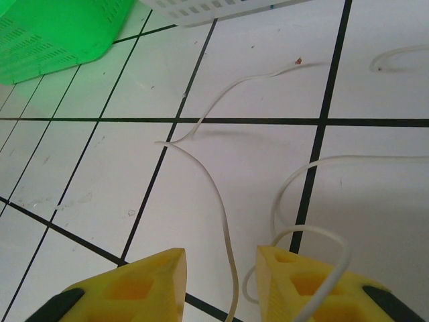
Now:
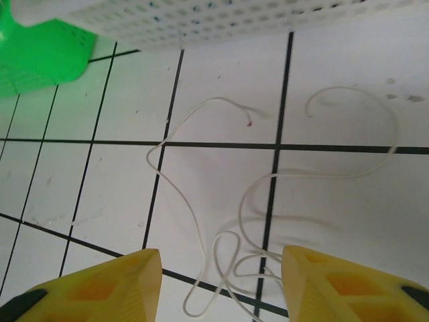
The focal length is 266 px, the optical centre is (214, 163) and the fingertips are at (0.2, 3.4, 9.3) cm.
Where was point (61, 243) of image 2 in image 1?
[39, 230]
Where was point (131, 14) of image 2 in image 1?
out of view
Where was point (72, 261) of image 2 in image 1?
[44, 253]
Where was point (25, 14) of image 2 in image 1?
out of view
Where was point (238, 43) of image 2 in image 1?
[281, 10]
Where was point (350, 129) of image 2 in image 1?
out of view
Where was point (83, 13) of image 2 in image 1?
out of view
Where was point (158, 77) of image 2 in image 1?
[182, 51]
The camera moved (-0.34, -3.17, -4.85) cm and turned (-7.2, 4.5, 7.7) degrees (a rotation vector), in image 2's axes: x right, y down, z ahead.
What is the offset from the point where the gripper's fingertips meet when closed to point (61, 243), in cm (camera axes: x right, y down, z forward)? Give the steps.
Match in image 1: (39, 230)
Lens distortion: small
With the camera's turn undone = (39, 230) rotated by (7.2, -4.5, -7.7) degrees = (22, 223)
Disparity in x = 22 - 61 = -39 px
Pixels from centre = 22 - 214 = -192 px
Depth = (focal length × move right - pixels from centre × move ahead) / disparity = (266 × (-0.34) - (-192) × (-4.85)) / (-39) = (-90.44 - 931.2) / (-39) = -1021.64 / (-39) = 26.2 cm
Right of the camera ≈ -15.3 cm
Down from the camera ≈ 8.0 cm
Offset = (right, down, depth) - fingertips = (-15.3, 8.0, 26.2) - (0.2, 3.4, 9.3) = (-15.5, 4.6, 16.9) cm
Between the fingers? no
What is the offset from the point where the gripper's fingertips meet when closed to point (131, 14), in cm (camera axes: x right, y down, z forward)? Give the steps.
Match in image 1: out of view, so can't triangulate
Depth ≈ 16.7 cm
Right of the camera ≈ -5.3 cm
Down from the camera ≈ -9.5 cm
Offset = (right, down, depth) - fingertips = (-5.3, -9.5, 16.7) - (0.2, 3.4, 9.3) = (-5.5, -12.9, 7.4) cm
Between the fingers? no
